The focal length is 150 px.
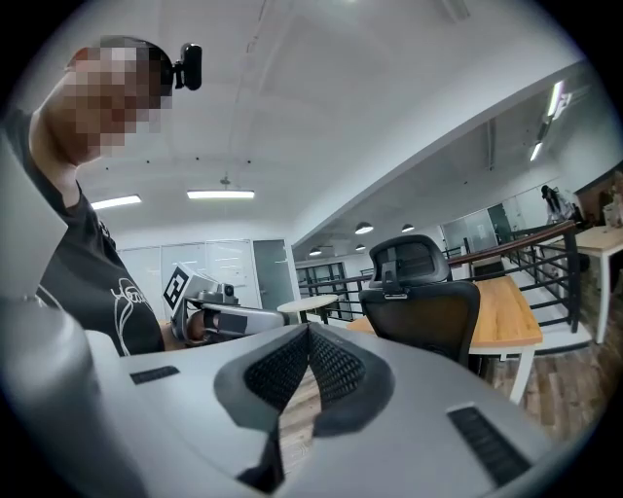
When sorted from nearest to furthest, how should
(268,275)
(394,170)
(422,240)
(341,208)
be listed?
1. (422,240)
2. (394,170)
3. (341,208)
4. (268,275)

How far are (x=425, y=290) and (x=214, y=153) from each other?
3.672 meters

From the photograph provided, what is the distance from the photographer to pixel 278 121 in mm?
2053

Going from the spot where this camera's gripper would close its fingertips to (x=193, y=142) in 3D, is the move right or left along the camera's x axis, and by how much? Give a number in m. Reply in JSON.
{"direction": "left", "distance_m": 2.158}

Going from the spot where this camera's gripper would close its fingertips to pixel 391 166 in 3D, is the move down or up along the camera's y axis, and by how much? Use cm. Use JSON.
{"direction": "up", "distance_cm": 114.5}

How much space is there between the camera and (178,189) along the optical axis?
110.30 inches

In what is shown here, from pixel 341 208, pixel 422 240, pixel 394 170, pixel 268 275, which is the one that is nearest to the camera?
pixel 422 240

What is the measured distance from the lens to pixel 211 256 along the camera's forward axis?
10.686ft

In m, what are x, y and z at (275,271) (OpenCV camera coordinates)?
(-0.954, 0.577, 3.940)

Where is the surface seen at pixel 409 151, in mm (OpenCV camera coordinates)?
(1187, -1204, 1377)

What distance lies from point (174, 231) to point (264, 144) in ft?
9.831

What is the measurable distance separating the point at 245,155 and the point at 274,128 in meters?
0.844

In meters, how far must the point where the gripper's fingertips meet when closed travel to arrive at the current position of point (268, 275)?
3.921

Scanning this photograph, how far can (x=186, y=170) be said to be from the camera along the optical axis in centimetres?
242.8

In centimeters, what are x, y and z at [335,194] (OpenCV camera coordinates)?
(46.0, -106.8, 263.5)

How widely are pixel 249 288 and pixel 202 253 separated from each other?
147.4 cm

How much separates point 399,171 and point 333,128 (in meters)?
1.661

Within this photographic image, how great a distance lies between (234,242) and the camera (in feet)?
11.726

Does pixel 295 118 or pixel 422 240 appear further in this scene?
pixel 295 118

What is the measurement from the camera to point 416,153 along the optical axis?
1305mm

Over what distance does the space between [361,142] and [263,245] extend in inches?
129.30

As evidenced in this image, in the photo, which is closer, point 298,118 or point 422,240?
point 422,240

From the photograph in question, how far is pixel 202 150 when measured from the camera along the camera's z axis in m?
2.153

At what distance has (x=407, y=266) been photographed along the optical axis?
51.2 cm

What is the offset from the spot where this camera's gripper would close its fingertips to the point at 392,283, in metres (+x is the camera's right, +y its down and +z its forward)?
(0.312, 0.069, 0.394)

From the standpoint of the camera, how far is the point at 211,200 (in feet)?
11.471

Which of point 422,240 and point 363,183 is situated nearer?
point 422,240
